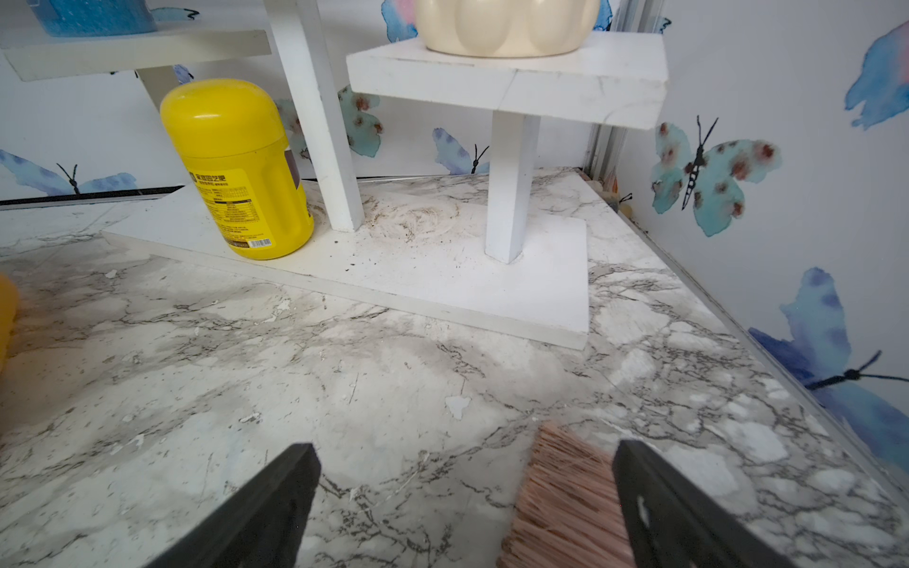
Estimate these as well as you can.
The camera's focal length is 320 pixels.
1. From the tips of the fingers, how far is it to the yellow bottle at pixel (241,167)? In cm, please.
About 23.9 cm from the yellow bottle at pixel (241,167).
